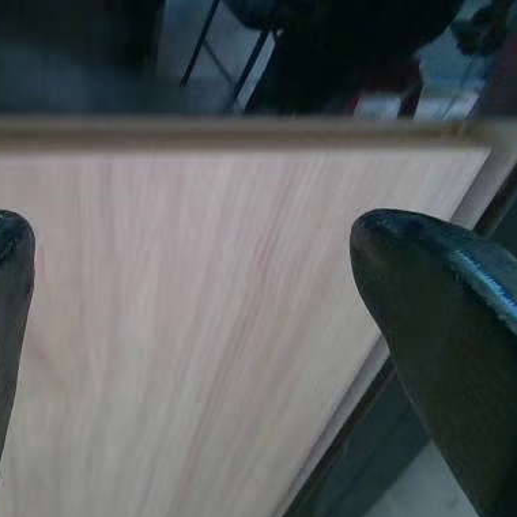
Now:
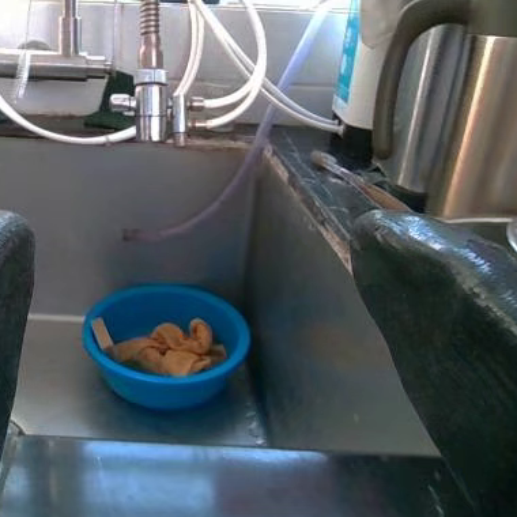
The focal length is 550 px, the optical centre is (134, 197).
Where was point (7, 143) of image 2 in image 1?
out of view
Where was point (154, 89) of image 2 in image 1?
out of view
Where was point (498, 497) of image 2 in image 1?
on the gripper
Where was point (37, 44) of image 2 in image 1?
out of view
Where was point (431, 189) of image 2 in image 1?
out of view
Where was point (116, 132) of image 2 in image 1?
out of view
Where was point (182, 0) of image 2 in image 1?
out of view
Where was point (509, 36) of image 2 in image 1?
out of view
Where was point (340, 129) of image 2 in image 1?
out of view
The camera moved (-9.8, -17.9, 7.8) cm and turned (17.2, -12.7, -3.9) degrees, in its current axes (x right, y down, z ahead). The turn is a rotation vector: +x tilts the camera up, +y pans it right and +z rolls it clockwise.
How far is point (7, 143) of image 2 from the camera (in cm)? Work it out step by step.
Match in image 1: out of view, so can't triangulate
Depth by eye ≈ 55.9 cm
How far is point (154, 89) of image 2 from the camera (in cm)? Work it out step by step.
Match in image 1: out of view, so can't triangulate
Depth by eye ≈ 38.4 cm
